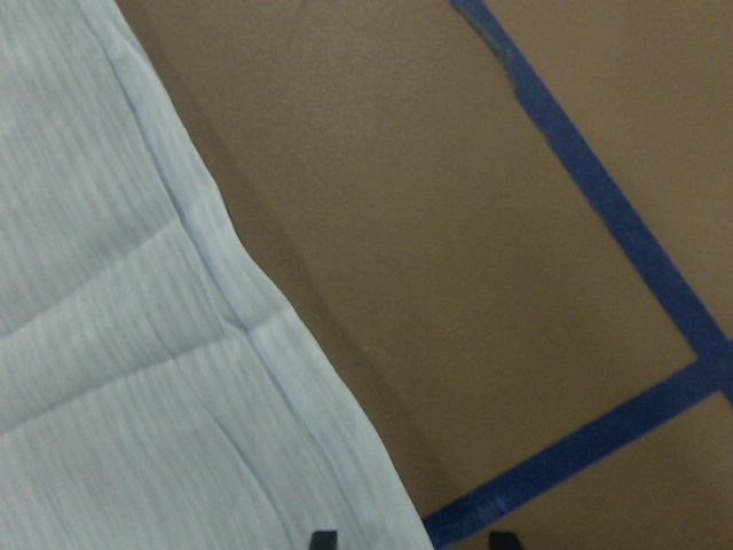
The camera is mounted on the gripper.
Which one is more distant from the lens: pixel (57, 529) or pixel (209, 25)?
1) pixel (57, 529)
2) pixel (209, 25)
2
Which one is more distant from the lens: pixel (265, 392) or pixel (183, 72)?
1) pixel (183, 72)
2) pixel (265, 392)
1
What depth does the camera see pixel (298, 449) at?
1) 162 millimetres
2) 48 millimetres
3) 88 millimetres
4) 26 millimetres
1
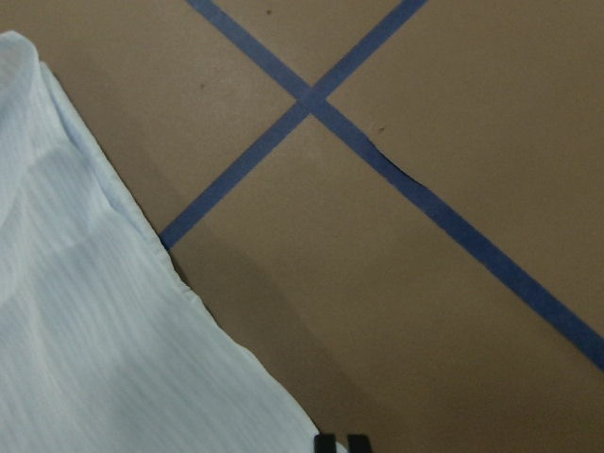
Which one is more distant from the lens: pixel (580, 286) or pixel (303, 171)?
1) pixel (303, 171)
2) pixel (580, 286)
1
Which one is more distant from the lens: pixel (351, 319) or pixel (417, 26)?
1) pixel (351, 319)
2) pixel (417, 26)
2
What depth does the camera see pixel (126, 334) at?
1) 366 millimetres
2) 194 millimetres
2
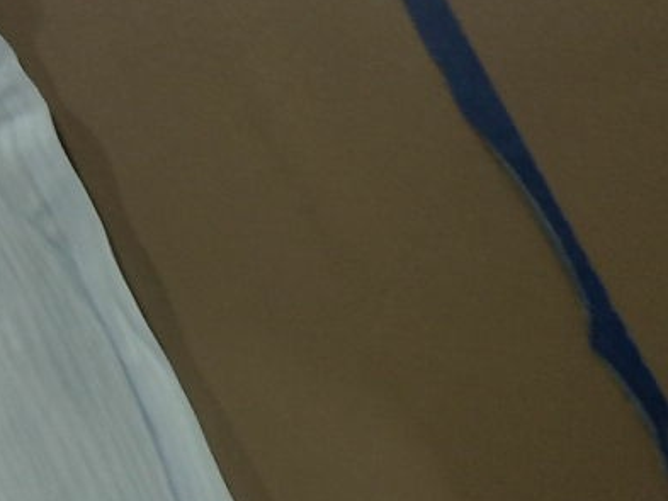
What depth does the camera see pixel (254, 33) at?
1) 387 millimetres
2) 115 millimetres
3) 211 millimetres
3
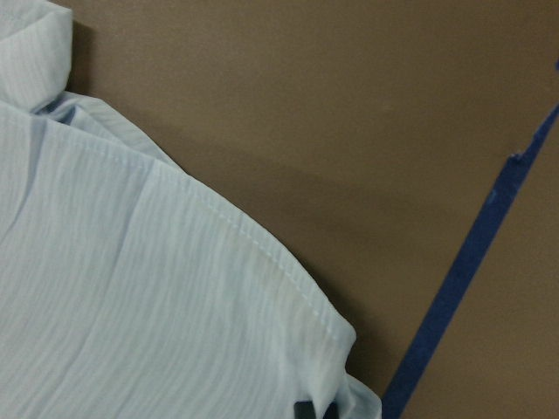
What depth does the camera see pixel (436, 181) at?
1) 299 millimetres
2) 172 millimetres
2
